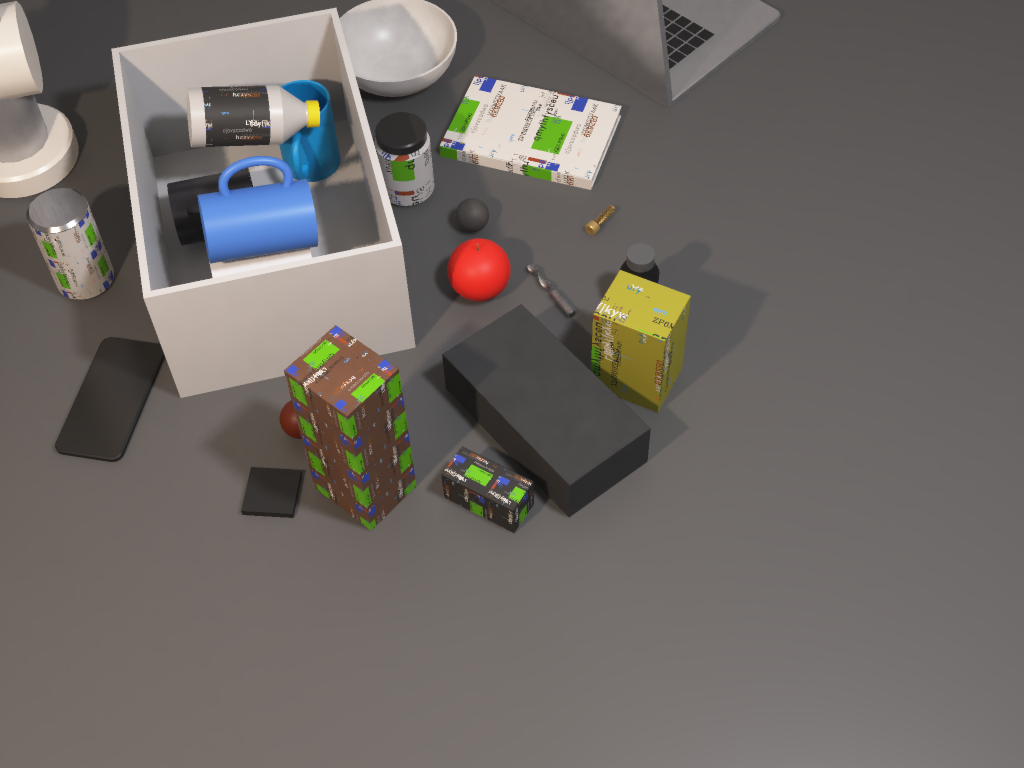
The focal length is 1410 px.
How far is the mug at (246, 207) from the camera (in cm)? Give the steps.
True size ≈ 11.5 cm
Opposite edges: (200, 215), (311, 197)
Size in the image = √((311 - 200)² + (215 - 197)²) = 112 px
Depth = focal length × true size / size in the image = 1410 × 11.5 / 112 = 144.8 cm
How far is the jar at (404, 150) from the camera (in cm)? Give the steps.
True size ≈ 10.9 cm
Opposite edges: (395, 113), (417, 203)
Size in the image = √((417 - 395)² + (203 - 113)²) = 93 px
Depth = focal length × true size / size in the image = 1410 × 10.9 / 93 = 165.3 cm
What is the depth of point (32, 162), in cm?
168.7
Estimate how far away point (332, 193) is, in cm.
168.9
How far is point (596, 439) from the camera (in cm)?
140.0
